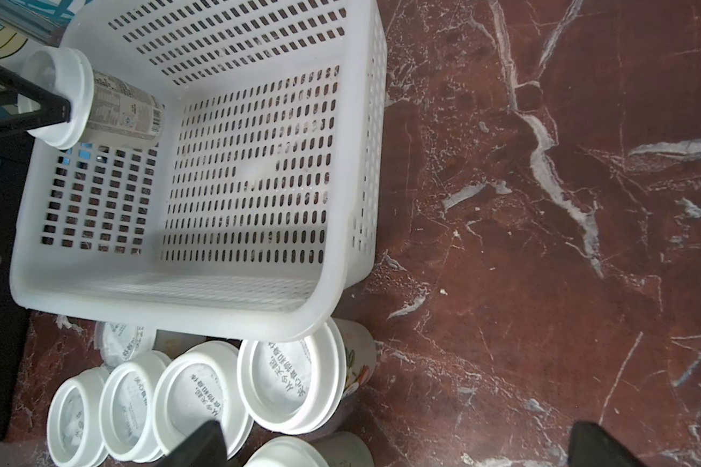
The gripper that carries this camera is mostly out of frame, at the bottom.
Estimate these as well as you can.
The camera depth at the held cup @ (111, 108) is 0.298 meters.
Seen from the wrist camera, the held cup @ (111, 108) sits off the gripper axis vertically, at 0.041 meters up.
